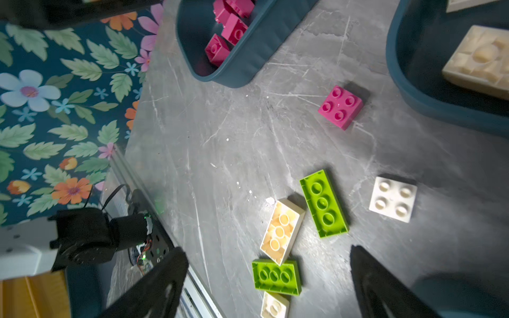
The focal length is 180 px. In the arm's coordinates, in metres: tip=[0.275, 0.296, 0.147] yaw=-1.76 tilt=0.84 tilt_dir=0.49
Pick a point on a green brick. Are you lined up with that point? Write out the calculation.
Green brick: pixel (326, 211)
Spot straight below the gripper: (327, 217)
Error right in the image ≈ -0.002 m
Error up in the image ≈ 0.005 m
Image right, in the arm's axes = (cos(yaw), sin(yaw)) = (cos(-1.76), sin(-1.76)) = (-0.188, -0.982)
Image up, in the arm's axes = (-sin(yaw), cos(yaw)) = (0.982, -0.188)
Move = error right × image right + error up × image up = -0.002 × (-0.188, -0.982) + 0.005 × (0.982, -0.188) = (0.005, 0.001) m
New position = tip + move = (0.275, 0.296) + (0.005, 0.001) = (0.280, 0.297) m
Length of the move = √(0.005² + 0.001²) = 0.005 m
Lined up (within 0.02 m)? 0.005 < 0.02, so yes
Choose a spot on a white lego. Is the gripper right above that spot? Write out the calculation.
White lego: pixel (393, 197)
Spot straight below the gripper: (327, 217)
Error right in the image ≈ 0.060 m
Error up in the image ≈ 0.022 m
Image right, in the arm's axes = (cos(yaw), sin(yaw)) = (cos(-1.76), sin(-1.76)) = (-0.188, -0.982)
Image up, in the arm's axes = (-sin(yaw), cos(yaw)) = (0.982, -0.188)
Move = error right × image right + error up × image up = 0.060 × (-0.188, -0.982) + 0.022 × (0.982, -0.188) = (0.010, -0.063) m
New position = tip + move = (0.275, 0.296) + (0.010, -0.063) = (0.285, 0.233) m
Length of the move = √(0.010² + (-0.063)²) = 0.064 m
Lined up (within 0.02 m)? 0.064 ≥ 0.02, so no
